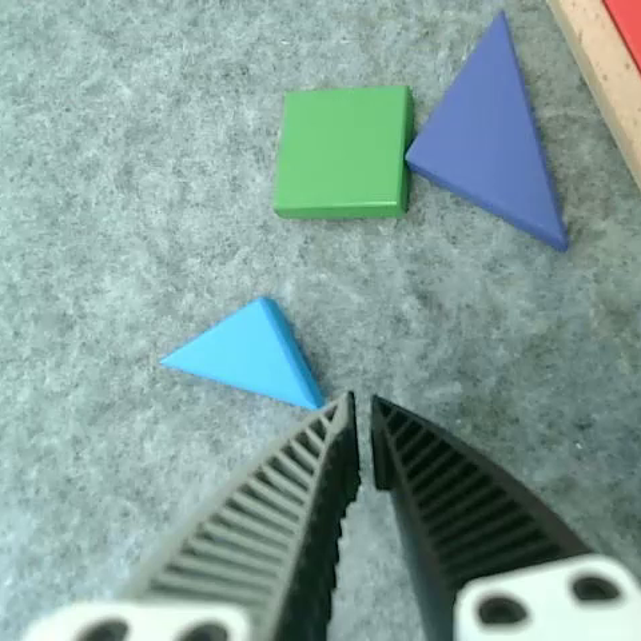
| depth to the green square | 16 centimetres |
| the light blue triangle at (246, 353) distance from the green square at (341, 150) | 6 centimetres |
| the light blue triangle observed depth | 15 centimetres |
